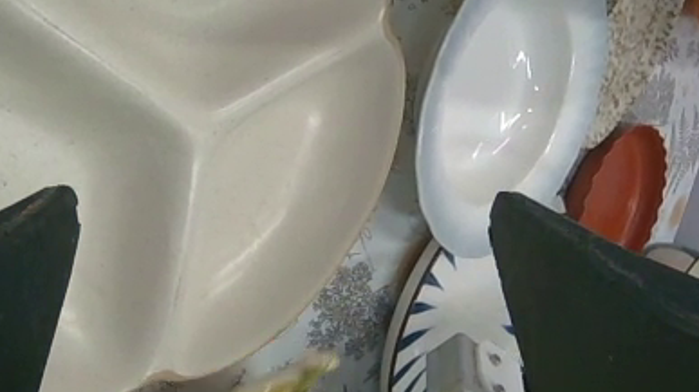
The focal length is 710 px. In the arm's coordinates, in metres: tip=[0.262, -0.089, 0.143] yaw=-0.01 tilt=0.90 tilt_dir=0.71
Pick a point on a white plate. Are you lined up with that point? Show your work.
White plate: pixel (156, 35)
Where the gripper would land, going straight down: (64, 99)
Offset right in the image: about 0.032 m
Offset up in the image: about 0.016 m
Image right, in the arm's axes = (cos(yaw), sin(yaw)) = (cos(-0.01), sin(-0.01)) = (1.000, -0.010)
Image up, in the arm's axes = (-sin(yaw), cos(yaw)) = (0.010, 1.000)
Move = offset right * image right + offset up * image up = 0.032 * (1.000, -0.010) + 0.016 * (0.010, 1.000) = (0.032, 0.016) m
New position = tip + move = (0.262, -0.089) + (0.032, 0.016) = (0.294, -0.073) m
Distance to move = sqrt(0.032^2 + 0.016^2) = 0.036 m
Lined up (within 0.02 m)? 0.036 >= 0.02, so no
